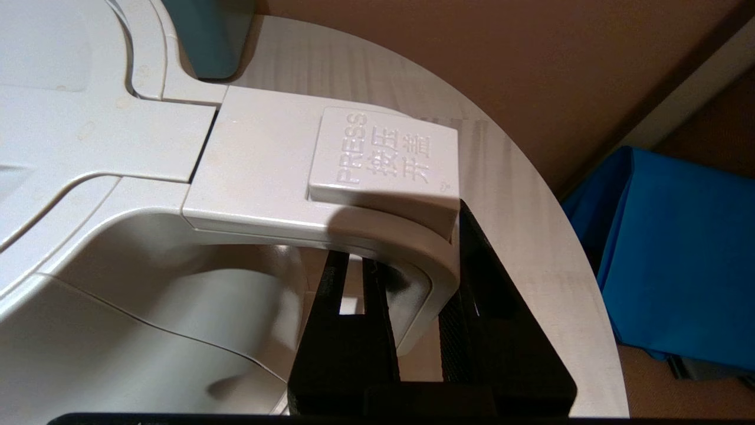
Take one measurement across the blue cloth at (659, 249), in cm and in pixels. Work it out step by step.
Real size ≈ 23.8 cm
Edges: (659, 155), (659, 355)
Apparent size = 355 − 155 = 200 px
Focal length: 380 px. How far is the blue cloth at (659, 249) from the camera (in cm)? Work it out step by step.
Distance = focal length × real size ÷ apparent size = 380 × 23.8 ÷ 200 = 45.2 cm
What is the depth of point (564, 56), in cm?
40.2
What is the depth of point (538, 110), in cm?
48.2
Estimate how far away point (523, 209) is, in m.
0.266
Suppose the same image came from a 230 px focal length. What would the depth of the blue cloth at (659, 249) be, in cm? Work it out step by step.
Distance = focal length × real size ÷ apparent size = 230 × 23.8 ÷ 200 = 27.4 cm
